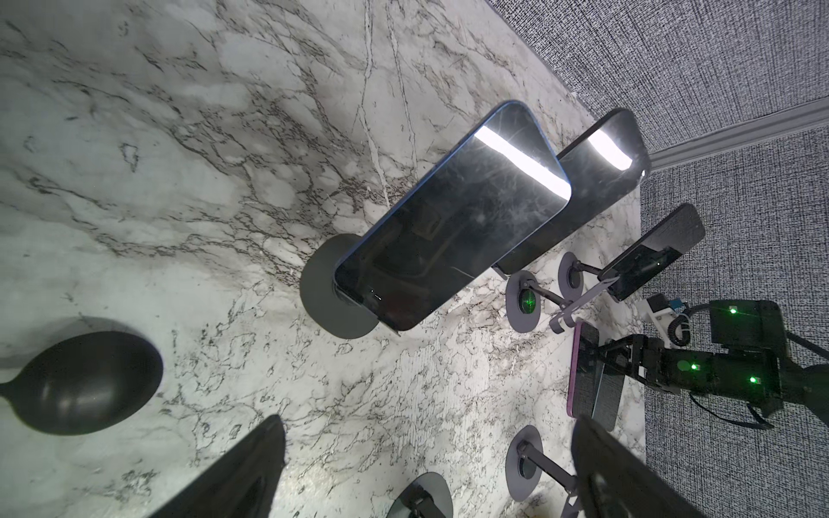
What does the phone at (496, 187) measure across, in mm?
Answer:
Maybe 68 millimeters.
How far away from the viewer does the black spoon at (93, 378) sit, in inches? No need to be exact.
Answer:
I'd estimate 6 inches.
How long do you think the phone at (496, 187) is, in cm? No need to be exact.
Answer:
Looks like 14 centimeters.
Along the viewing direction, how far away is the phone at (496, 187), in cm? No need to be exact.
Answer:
Close to 16 centimeters.
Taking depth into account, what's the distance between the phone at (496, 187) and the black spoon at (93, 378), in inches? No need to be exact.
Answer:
Close to 9 inches.
